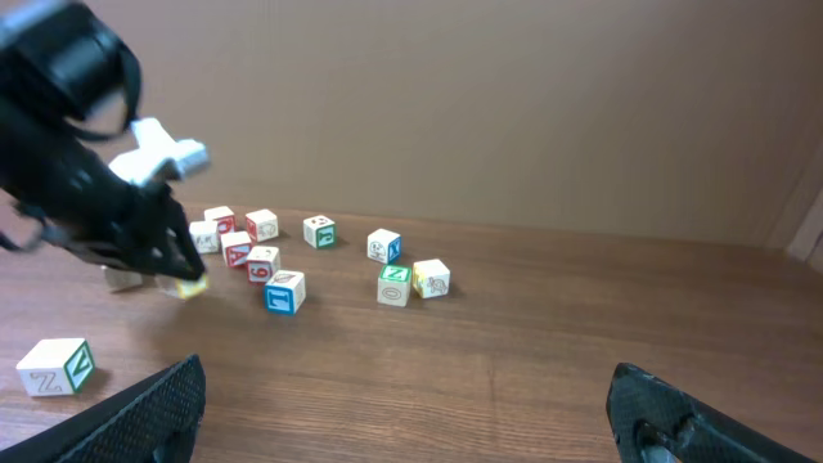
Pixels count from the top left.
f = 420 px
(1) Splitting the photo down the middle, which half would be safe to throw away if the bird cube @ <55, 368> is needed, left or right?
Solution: right
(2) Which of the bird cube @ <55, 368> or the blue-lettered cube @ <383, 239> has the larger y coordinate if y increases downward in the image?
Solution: the bird cube
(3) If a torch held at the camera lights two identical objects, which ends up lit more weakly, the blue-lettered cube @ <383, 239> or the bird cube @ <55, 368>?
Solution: the blue-lettered cube
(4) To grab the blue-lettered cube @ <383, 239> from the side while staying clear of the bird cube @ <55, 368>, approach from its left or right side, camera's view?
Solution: right
